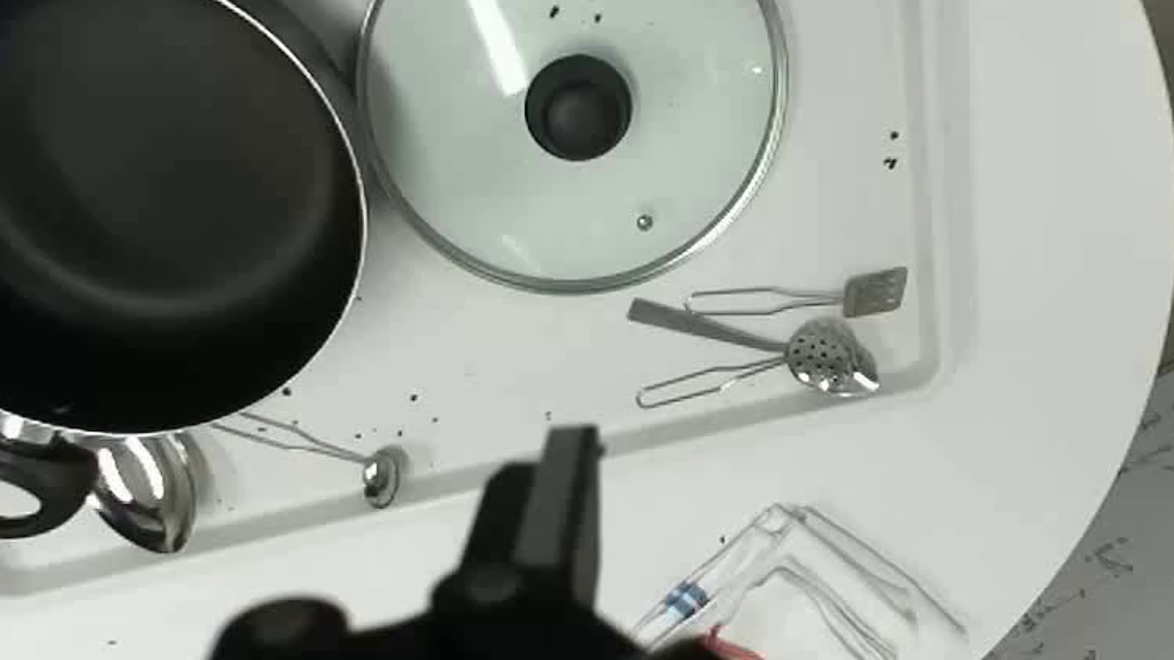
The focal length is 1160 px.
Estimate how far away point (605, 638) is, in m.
0.108
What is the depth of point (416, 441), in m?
0.753
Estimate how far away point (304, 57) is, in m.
0.546
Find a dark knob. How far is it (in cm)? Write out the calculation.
Pixel: (575, 101)
Opposite edges: (525, 108), (631, 108)
Apparent size = 631 - 525 = 106 px
Actual size ≈ 6.0 cm
Distance = focal length × actual size / apparent size = 1160 × 6.0 / 106 = 65.7 cm
